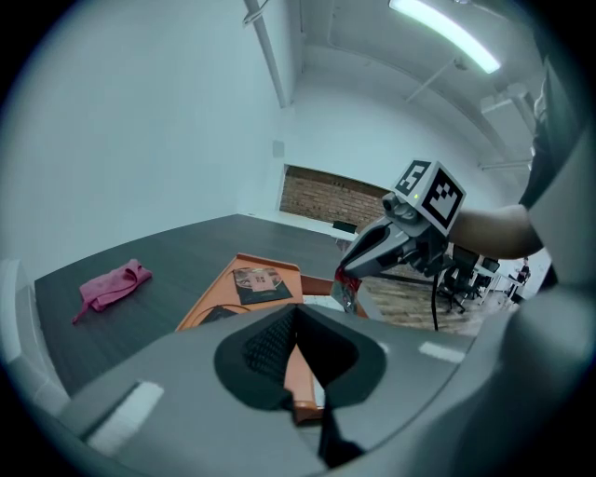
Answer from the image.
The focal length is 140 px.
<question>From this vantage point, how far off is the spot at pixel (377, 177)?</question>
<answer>approx. 156.8 centimetres</answer>
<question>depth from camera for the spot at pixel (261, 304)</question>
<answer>approx. 17.5 centimetres</answer>
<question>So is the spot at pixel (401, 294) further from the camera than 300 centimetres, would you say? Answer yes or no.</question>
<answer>no</answer>
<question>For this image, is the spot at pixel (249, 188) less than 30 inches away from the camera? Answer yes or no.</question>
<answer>no</answer>
